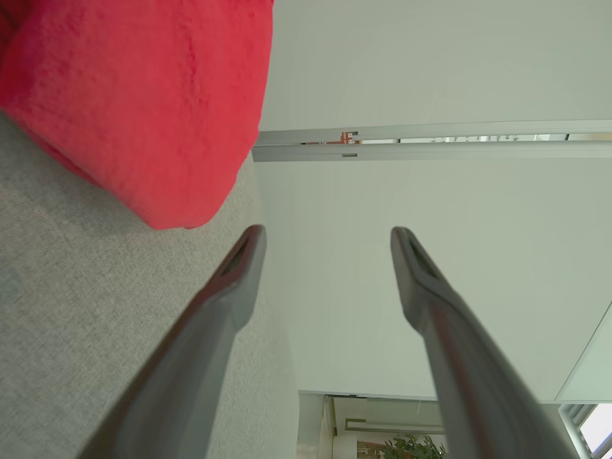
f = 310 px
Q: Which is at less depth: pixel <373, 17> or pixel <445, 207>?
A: The nearer one is pixel <373, 17>.
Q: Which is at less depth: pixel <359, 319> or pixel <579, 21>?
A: The nearer one is pixel <579, 21>.
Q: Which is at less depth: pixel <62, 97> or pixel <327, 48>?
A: The nearer one is pixel <62, 97>.
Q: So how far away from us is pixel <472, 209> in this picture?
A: Roughly 28.5 inches from the viewpoint.
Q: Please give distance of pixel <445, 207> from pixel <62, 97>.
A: I get 29.9 inches.
